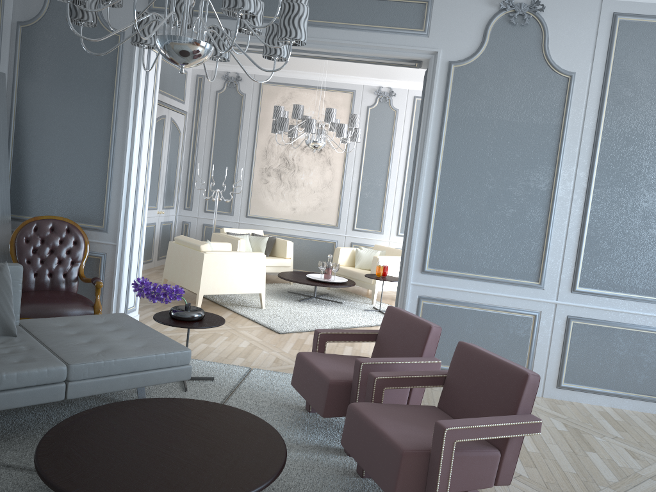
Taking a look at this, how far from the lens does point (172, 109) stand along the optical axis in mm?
7234

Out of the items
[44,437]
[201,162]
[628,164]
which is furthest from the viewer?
[201,162]

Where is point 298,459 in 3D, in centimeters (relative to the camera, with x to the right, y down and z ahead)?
(-13, 101, 256)

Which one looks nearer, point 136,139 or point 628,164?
point 628,164

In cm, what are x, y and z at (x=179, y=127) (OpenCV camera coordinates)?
(-197, -144, 752)

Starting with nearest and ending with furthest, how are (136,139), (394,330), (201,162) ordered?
(394,330) → (136,139) → (201,162)

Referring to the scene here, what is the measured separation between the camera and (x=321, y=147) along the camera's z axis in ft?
20.3

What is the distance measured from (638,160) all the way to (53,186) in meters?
4.08

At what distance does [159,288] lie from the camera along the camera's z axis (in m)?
3.27

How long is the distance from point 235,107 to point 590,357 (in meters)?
5.51

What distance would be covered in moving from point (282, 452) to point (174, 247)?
12.5 ft

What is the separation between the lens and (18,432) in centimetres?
251

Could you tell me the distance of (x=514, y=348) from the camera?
12.7ft

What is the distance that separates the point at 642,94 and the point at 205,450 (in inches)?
135

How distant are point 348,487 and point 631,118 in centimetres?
295

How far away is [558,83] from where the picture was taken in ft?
12.3

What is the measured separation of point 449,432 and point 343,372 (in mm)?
869

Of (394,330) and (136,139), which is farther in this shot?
(136,139)

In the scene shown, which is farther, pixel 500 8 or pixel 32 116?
pixel 32 116

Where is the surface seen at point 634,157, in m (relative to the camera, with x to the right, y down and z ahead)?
(2.01, -0.51, 3.72)

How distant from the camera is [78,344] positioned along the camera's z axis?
269 centimetres

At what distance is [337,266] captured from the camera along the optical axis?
20.5ft

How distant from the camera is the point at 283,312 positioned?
5476 millimetres
